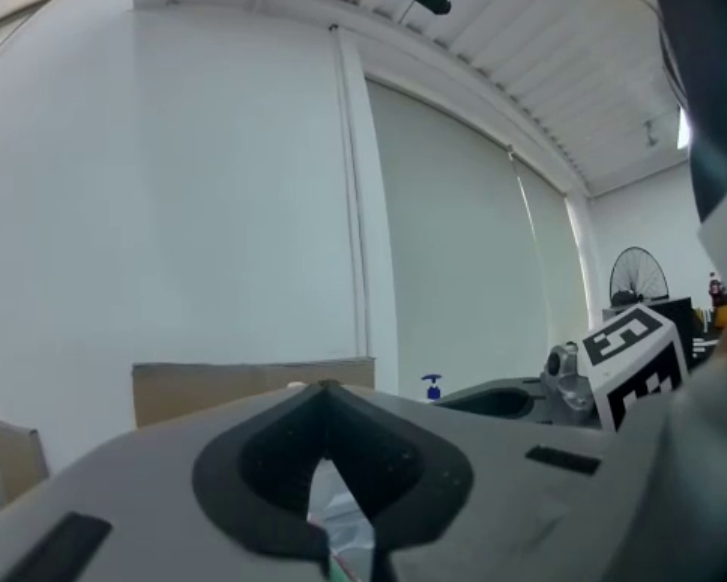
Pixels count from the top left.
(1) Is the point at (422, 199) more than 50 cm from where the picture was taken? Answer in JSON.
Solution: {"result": true}
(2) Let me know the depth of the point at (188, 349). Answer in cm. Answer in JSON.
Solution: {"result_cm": 43.2}
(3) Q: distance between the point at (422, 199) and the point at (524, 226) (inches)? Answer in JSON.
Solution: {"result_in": 47.0}
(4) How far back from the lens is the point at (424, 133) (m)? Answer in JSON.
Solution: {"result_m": 1.274}
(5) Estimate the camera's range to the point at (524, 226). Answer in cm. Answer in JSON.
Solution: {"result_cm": 171.0}
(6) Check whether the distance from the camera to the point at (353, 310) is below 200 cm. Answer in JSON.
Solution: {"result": true}
